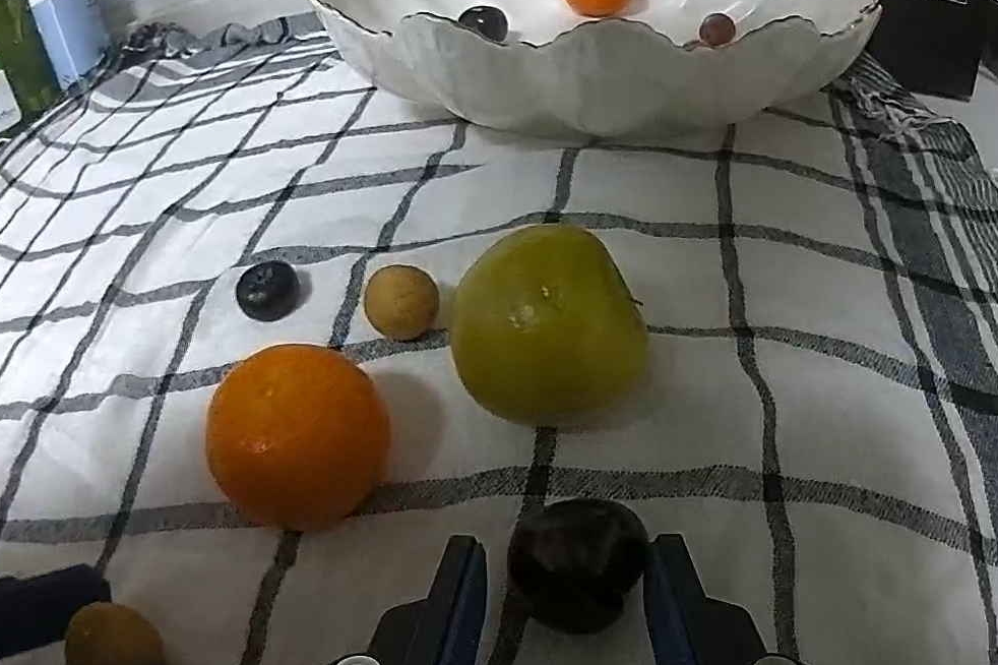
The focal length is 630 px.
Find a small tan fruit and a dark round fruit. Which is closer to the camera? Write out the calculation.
Small tan fruit: pixel (401, 299), depth ≈ 17.2 cm
Dark round fruit: pixel (579, 564), depth ≈ 11.4 cm
Compare the depths: 11.4 < 17.2
Closer to the camera: dark round fruit
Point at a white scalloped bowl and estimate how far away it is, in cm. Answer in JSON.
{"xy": [516, 75], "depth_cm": 19.7}
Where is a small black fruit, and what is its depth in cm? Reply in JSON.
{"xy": [267, 292], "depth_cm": 18.7}
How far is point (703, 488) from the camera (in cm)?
14.6
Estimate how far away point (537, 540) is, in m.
0.119
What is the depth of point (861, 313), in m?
0.183
